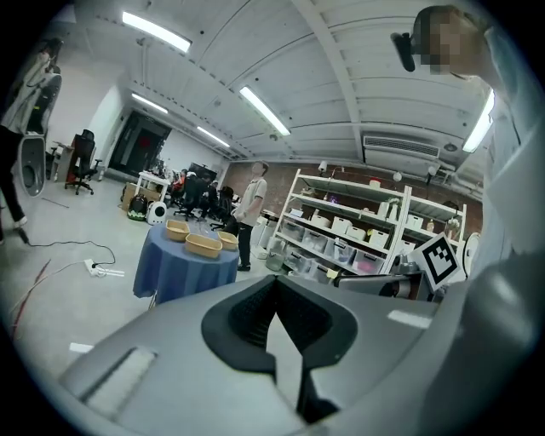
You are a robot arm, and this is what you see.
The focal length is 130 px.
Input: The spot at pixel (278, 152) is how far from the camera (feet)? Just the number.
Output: 13.3
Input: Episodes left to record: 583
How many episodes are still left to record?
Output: There are 583 episodes left to record.
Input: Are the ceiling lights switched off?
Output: No, they're on.
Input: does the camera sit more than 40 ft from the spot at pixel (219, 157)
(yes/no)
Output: no
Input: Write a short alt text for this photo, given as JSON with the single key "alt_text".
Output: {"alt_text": "Wide-angle view from a gripper in a bright workshop with people, storage shelves and a cloth-covered table."}
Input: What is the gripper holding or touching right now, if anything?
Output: The gripper doesn't appear to be holding or touching anything.
